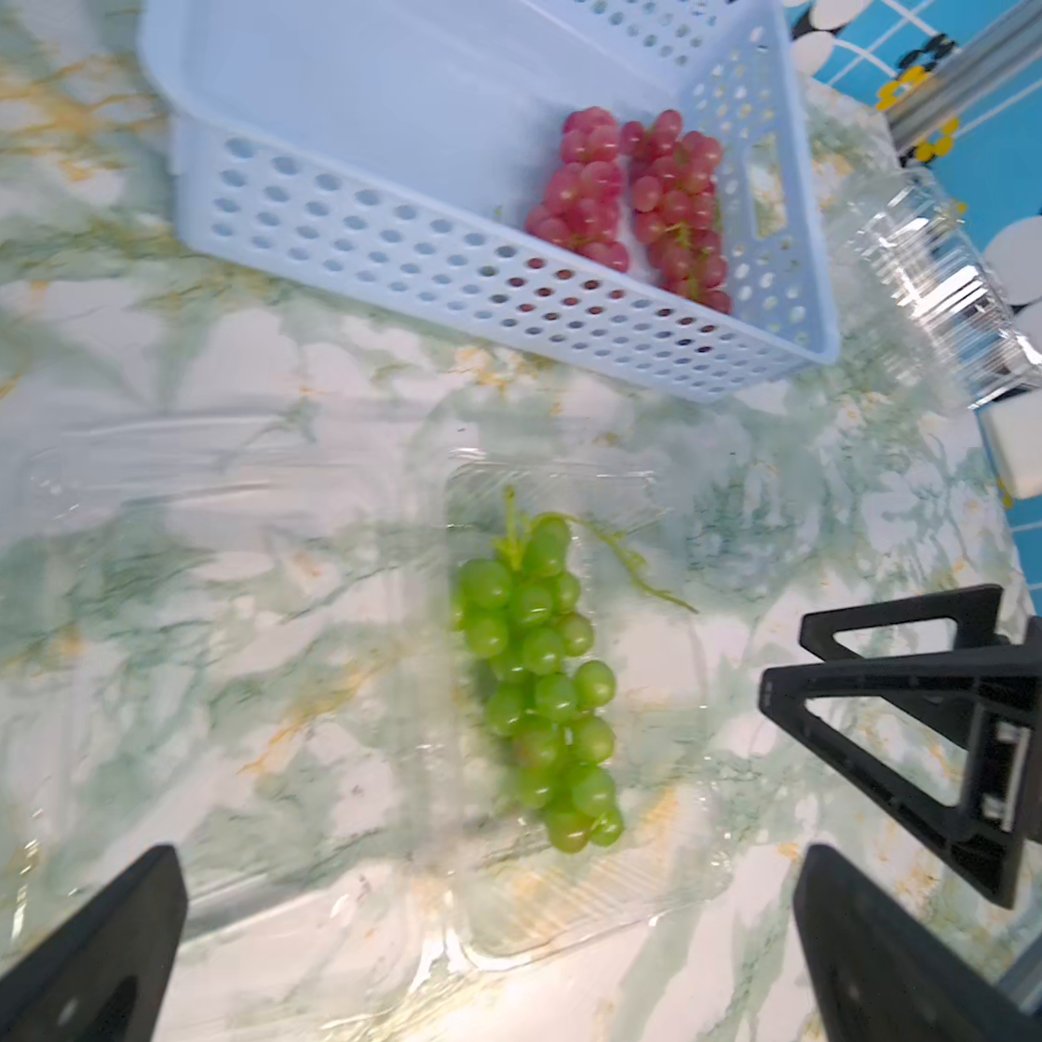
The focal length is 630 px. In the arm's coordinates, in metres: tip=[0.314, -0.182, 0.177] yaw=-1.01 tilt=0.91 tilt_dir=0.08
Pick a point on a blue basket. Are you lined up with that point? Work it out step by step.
Blue basket: pixel (364, 118)
Spot straight below the gripper: (249, 796)
Error right in the picture ~ 0.022 m
Error up in the picture ~ 0.302 m
Picture right, in the arm's axes = (cos(yaw), sin(yaw)) = (cos(-1.01), sin(-1.01)) = (0.532, -0.847)
Picture up, in the arm's axes = (-sin(yaw), cos(yaw)) = (0.847, 0.532)
Move = error right * picture right + error up * picture up = 0.022 * (0.532, -0.847) + 0.302 * (0.847, 0.532) = (0.267, 0.142) m
New position = tip + move = (0.314, -0.182) + (0.267, 0.142) = (0.581, -0.040) m
Length of the move = sqrt(0.267**2 + 0.142**2) = 0.302 m
Lined up (within 0.02 m)? 0.302 >= 0.02, so no
